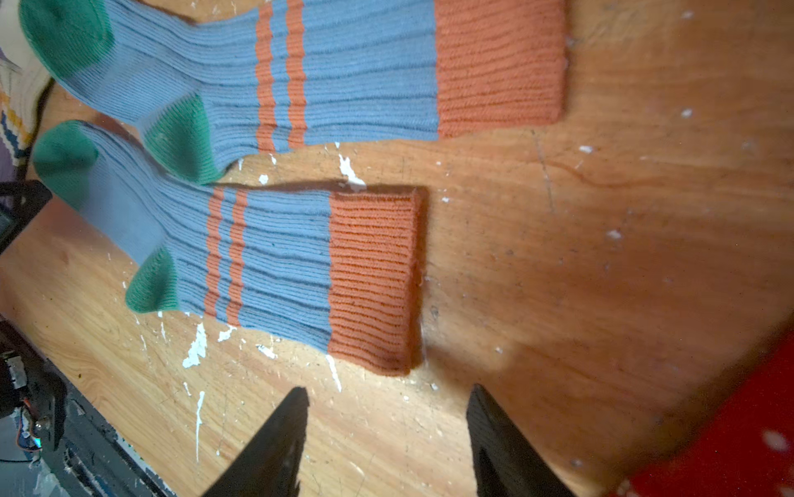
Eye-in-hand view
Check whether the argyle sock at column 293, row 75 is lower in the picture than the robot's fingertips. no
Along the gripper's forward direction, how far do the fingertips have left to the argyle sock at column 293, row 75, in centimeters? 8.2
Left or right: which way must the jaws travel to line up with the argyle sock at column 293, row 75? left
